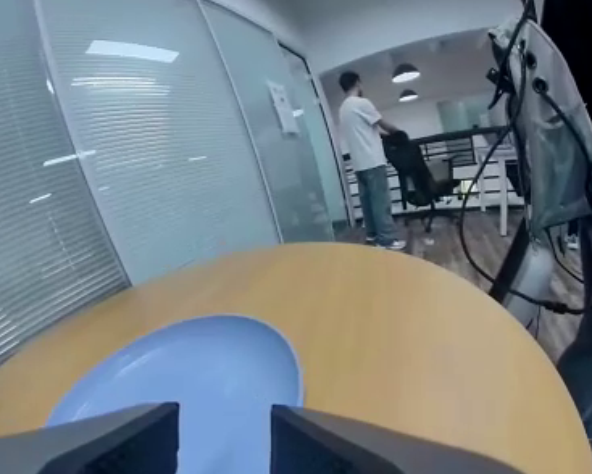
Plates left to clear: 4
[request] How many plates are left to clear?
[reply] 4 plates
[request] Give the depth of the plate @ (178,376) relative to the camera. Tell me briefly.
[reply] Looks like 7.7 inches.
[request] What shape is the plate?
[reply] The plate is round.
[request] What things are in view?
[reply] I can see a blue plate, a round table, a gripper, a standing person, an office chair, glass panels with blinds, cables and hanging lamps.
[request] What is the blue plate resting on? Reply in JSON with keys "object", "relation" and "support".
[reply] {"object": "blue plate", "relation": "on", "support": "wooden table"}
